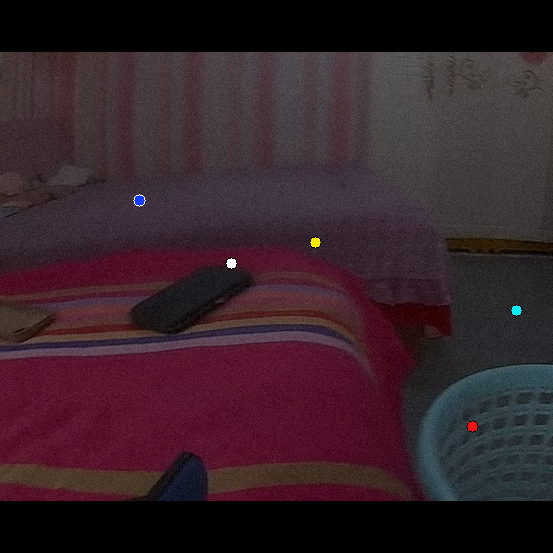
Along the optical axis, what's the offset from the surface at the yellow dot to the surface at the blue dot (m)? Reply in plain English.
Around 0.49 m, I think.

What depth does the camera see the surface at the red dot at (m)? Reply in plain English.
About 0.33 m.

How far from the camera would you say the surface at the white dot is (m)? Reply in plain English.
Close to 0.61 m.

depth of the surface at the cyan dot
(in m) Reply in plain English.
It's about 1.67 m away.

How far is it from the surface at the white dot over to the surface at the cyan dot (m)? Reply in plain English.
1.53 m

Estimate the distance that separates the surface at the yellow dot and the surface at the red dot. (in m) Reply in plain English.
roughly 0.87 m

